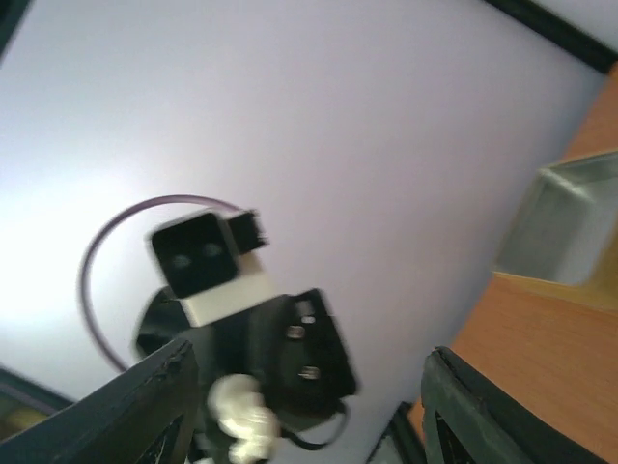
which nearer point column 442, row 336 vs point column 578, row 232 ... point column 578, row 232
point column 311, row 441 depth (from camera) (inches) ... 27.6
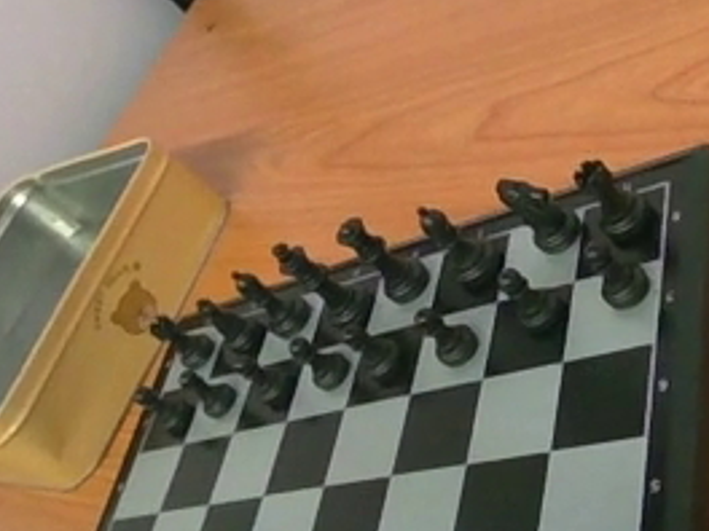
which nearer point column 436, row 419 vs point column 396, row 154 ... point column 436, row 419
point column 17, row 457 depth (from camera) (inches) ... 20.0
